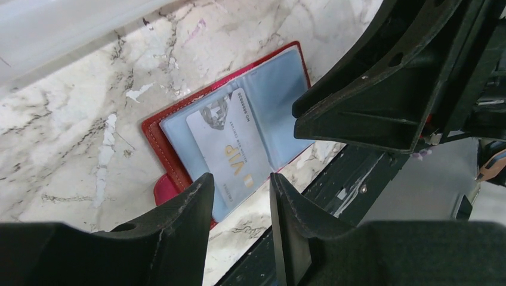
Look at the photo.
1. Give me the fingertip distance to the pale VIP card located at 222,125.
6.1 centimetres.
